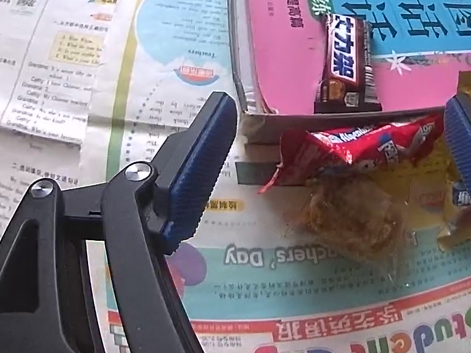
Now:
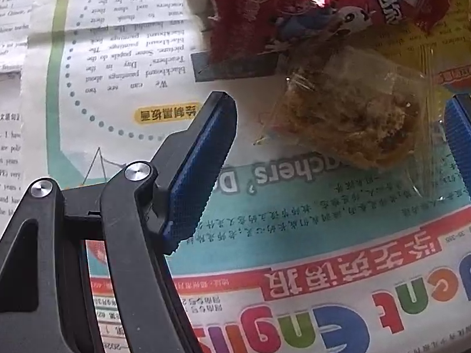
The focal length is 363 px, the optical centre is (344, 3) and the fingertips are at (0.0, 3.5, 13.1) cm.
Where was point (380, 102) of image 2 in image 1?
[375, 220]
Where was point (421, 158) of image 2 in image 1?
[397, 257]
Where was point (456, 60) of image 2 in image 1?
[432, 187]
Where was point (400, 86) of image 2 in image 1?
[390, 209]
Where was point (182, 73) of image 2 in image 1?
[227, 176]
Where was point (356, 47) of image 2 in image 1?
[363, 181]
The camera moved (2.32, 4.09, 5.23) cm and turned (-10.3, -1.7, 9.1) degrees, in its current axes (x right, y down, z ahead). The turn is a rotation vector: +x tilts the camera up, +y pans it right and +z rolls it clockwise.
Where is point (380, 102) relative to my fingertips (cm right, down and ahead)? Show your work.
In image 1: (375, 220)
Lens distortion: too large to triangulate
Estimated depth ≈ 12.6 cm
Right of the camera = (x - centre x) × depth / focal length = (380 - 344) × 12.6 / 363 = 1.2 cm
Down from the camera = (y - centre y) × depth / focal length = (102 - 3) × 12.6 / 363 = 3.4 cm
From the fingertips = (right, down, depth) - fingertips = (1.2, 3.4, 12.6) - (0.0, 3.5, 13.1) = (1.2, -0.1, -0.5) cm
Would closing now pinch that exact spot? yes
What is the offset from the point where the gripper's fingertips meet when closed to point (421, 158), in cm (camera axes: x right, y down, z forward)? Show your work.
In image 1: (397, 257)
Lens distortion: too large to triangulate
Estimated depth ≈ 14.2 cm
Right of the camera ≈ 3.3 cm
Down from the camera ≈ 6.6 cm
From the fingertips = (right, down, depth) - fingertips = (3.3, 6.6, 14.2) - (0.0, 3.5, 13.1) = (3.3, 3.1, 1.1) cm
Would closing now pinch that exact spot? no
